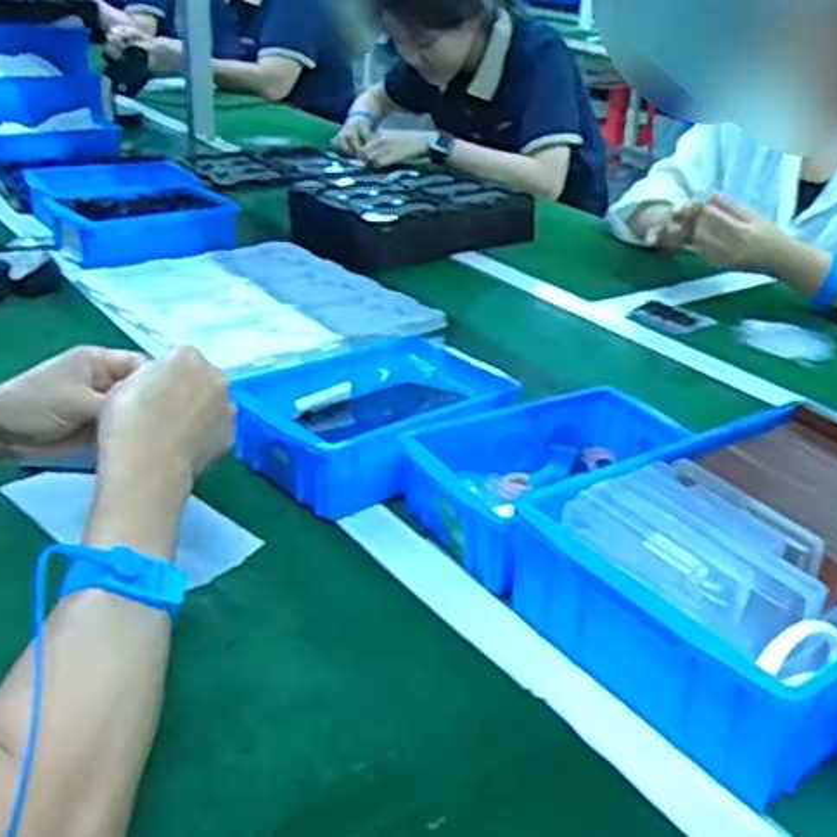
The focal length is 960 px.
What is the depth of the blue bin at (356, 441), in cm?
75.6
